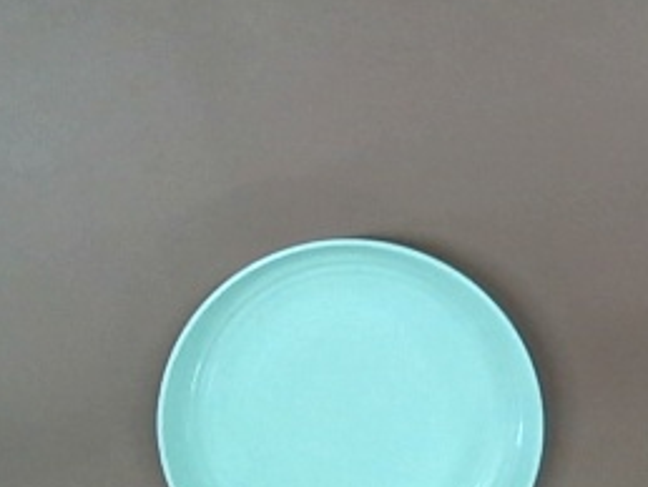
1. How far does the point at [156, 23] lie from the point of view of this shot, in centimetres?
roughly 51 cm
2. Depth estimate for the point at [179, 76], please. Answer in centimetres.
roughly 51 cm
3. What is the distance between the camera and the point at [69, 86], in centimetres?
roughly 52 cm
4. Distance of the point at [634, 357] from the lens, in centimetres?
roughly 50 cm
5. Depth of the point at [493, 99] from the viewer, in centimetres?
roughly 49 cm
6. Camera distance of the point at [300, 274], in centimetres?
roughly 51 cm
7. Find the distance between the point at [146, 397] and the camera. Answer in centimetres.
roughly 54 cm
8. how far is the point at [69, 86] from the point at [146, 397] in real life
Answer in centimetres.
roughly 17 cm
